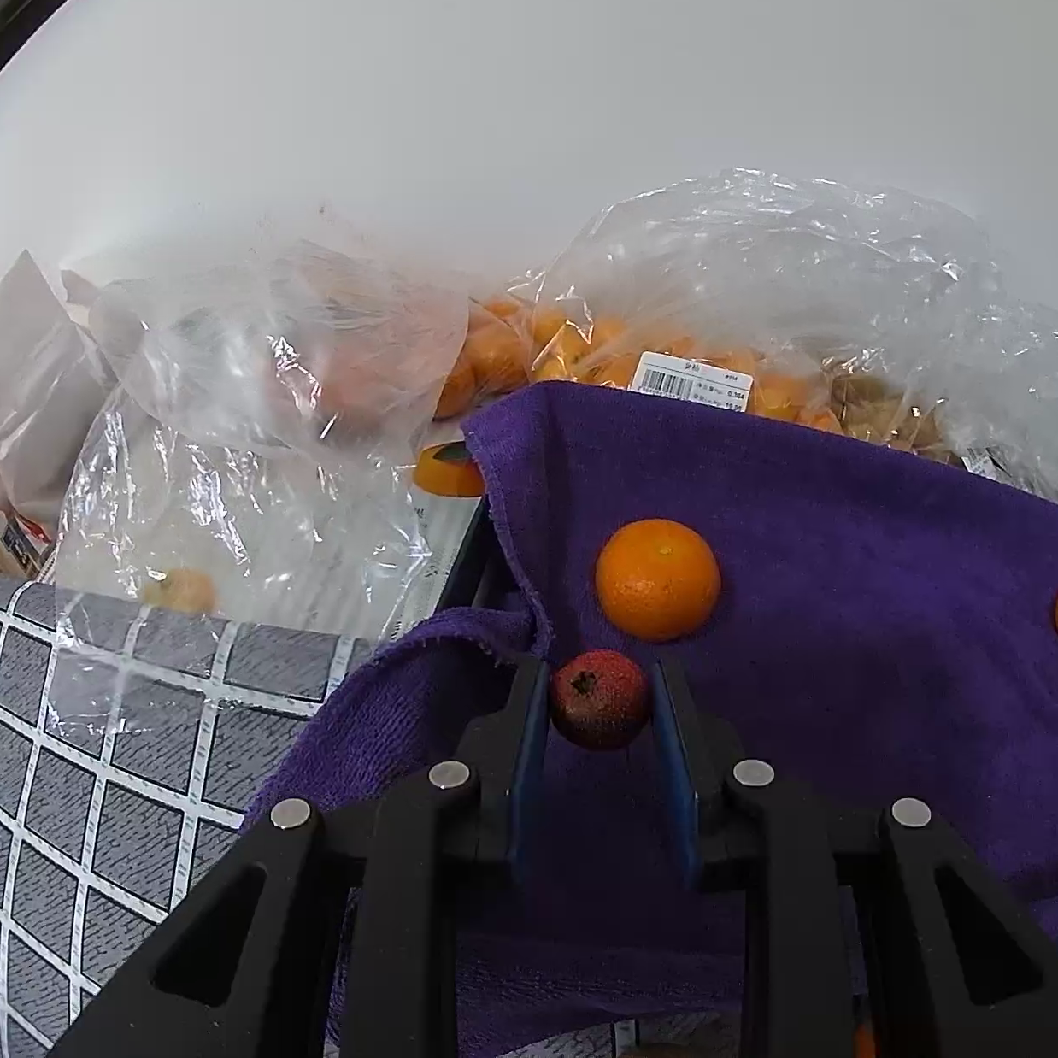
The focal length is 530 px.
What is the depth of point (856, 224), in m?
0.210
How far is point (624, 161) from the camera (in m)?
0.258
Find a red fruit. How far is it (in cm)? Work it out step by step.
Pixel: (599, 697)
Edge pixels: (600, 649), (600, 750)
Size in the image = 750 - 649 = 101 px
Physical size ≈ 2.3 cm
Distance = focal length × physical size / size in the image = 530 × 2.3 / 101 = 12.1 cm
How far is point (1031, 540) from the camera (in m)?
0.212
